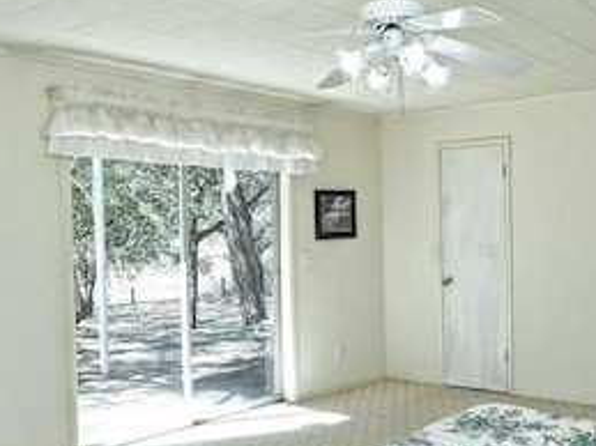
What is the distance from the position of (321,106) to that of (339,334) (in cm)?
188

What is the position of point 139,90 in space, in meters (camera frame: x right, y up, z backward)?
(-0.96, 0.82, -4.73)

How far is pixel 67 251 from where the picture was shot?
177 inches

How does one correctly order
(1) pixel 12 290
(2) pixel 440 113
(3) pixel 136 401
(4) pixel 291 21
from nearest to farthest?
(4) pixel 291 21, (1) pixel 12 290, (3) pixel 136 401, (2) pixel 440 113

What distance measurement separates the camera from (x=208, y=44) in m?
3.94

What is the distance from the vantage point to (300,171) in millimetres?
5644

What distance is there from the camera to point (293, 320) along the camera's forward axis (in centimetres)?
572

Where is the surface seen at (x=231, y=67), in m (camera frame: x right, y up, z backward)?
(-0.38, 0.93, -4.49)

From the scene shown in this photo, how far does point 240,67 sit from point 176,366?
7.00 feet

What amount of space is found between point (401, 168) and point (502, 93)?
1.34m

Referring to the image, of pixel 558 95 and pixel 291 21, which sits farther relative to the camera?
pixel 558 95

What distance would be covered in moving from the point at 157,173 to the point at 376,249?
217 cm

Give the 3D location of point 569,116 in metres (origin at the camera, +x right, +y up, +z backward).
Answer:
(2.02, 0.79, -5.15)

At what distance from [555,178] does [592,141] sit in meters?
0.39

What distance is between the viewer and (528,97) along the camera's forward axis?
17.4ft

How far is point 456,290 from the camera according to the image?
5.93 meters

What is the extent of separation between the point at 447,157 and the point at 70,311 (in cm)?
314

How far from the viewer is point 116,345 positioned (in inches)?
194

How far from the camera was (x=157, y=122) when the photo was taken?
4722mm

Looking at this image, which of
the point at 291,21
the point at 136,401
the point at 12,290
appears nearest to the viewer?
the point at 291,21

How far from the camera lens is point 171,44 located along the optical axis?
13.0ft

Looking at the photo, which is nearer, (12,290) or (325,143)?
(12,290)

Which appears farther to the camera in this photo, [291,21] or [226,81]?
[226,81]
